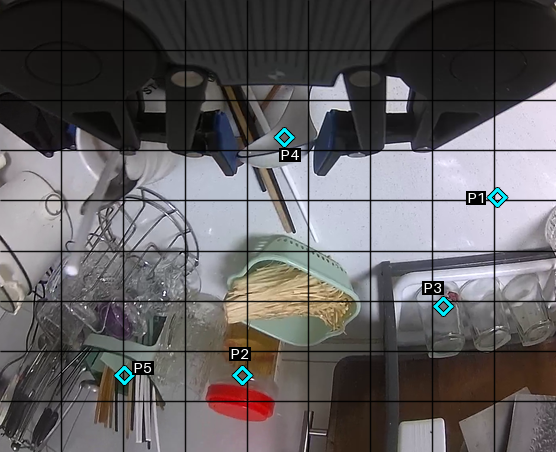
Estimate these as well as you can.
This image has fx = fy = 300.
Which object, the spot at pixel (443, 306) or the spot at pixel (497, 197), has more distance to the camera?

the spot at pixel (443, 306)

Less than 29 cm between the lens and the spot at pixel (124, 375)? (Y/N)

N

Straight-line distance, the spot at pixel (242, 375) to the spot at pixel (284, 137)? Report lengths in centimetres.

30.3 cm

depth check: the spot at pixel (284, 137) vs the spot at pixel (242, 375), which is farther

the spot at pixel (242, 375)

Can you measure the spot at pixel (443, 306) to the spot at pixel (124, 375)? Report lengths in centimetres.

47.9 cm

